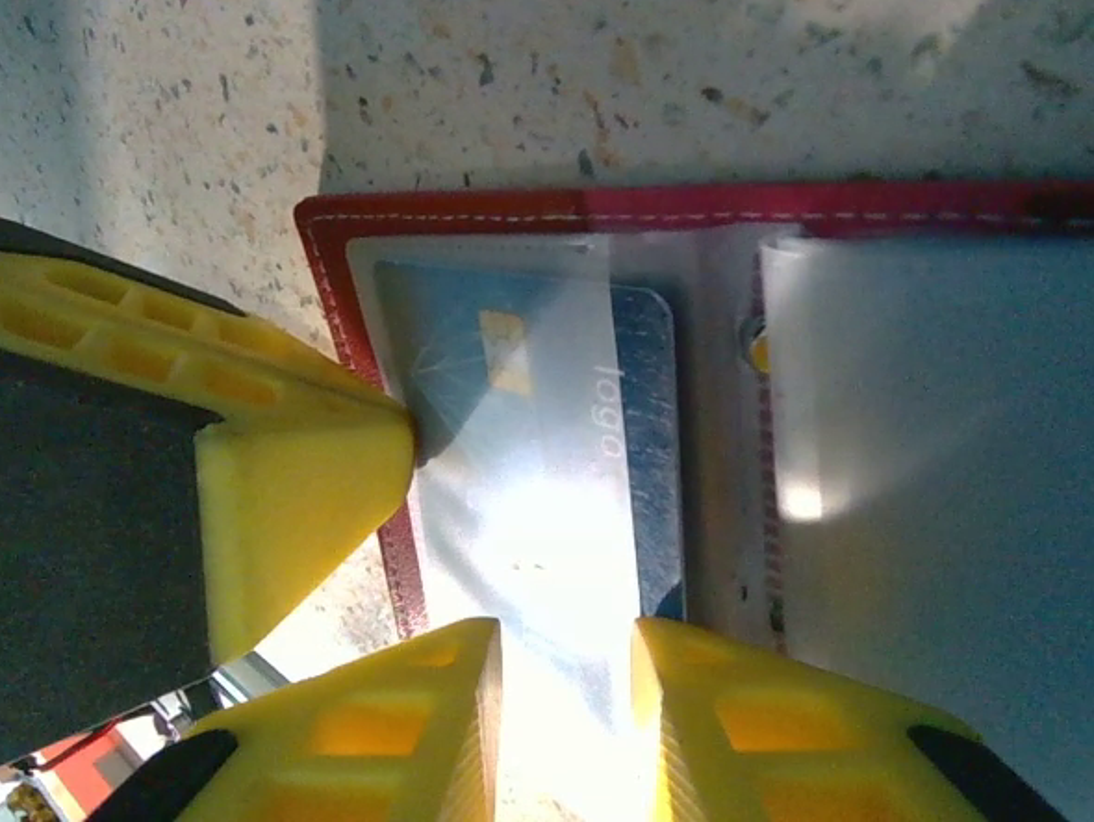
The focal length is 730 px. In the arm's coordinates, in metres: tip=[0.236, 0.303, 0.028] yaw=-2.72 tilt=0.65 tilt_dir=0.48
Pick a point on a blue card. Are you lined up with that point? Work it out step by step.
Blue card: at (636, 414)
Spot straight below the gripper: (617, 600)
Error right in the image ≈ 0.003 m
Error up in the image ≈ 0.031 m
Image right, in the arm's axes = (cos(yaw), sin(yaw)) = (cos(-2.72), sin(-2.72)) = (-0.912, -0.409)
Image up, in the arm's axes = (-sin(yaw), cos(yaw)) = (0.409, -0.912)
Move = error right * image right + error up * image up = 0.003 * (-0.912, -0.409) + 0.031 * (0.409, -0.912) = (0.010, -0.029) m
New position = tip + move = (0.236, 0.303) + (0.010, -0.029) = (0.246, 0.274) m
Length of the move = sqrt(0.010^2 + (-0.029)^2) = 0.031 m
Lined up (within 0.02 m)? 0.031 >= 0.02, so no
